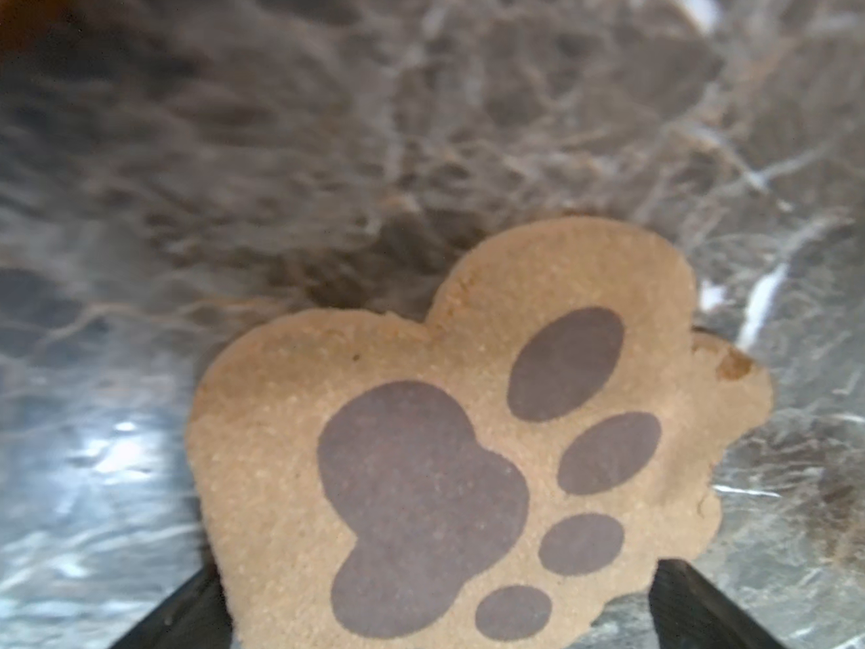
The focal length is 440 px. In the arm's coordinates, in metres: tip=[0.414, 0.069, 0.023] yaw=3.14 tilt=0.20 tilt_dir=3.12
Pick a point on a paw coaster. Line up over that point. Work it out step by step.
Paw coaster: at (429, 464)
Where the gripper would land: (437, 578)
Gap right in the picture ~ -0.001 m
Gap up in the picture ~ 0.030 m
Picture right, in the arm's axes = (cos(yaw), sin(yaw)) = (cos(3.14), sin(3.14)) = (-1.000, 0.002)
Picture up, in the arm's axes = (-sin(yaw), cos(yaw)) = (-0.002, -1.000)
Move = gap right * picture right + gap up * picture up = -0.001 * (-1.000, 0.002) + 0.030 * (-0.002, -1.000) = (0.001, -0.030) m
New position = tip + move = (0.414, 0.069) + (0.001, -0.030) = (0.415, 0.039) m
Distance to move = sqrt(0.001**2 + (-0.030)**2) = 0.030 m
Lined up before moving (within 0.02 m)? 0.030 >= 0.02, so no
